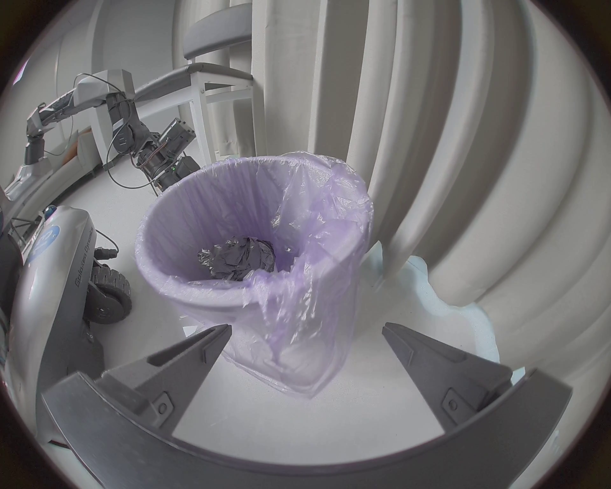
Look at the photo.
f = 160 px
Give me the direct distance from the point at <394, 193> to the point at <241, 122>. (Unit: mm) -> ~769 mm.
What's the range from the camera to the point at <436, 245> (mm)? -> ~332 mm.
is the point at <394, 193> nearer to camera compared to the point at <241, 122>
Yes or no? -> Yes.
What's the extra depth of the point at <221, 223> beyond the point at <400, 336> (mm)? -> ~163 mm.
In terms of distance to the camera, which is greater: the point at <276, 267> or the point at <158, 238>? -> The point at <276, 267>.
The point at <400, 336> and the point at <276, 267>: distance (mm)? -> ~233 mm.
